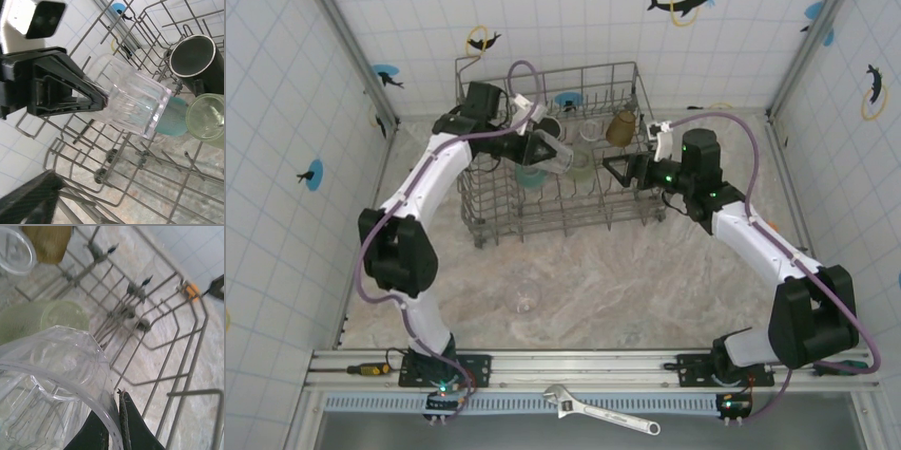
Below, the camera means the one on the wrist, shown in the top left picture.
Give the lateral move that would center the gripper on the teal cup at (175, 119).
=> Right 5.6 cm.
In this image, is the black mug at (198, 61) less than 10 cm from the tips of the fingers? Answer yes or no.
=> No.
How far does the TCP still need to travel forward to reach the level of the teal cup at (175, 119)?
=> 24.6 cm.
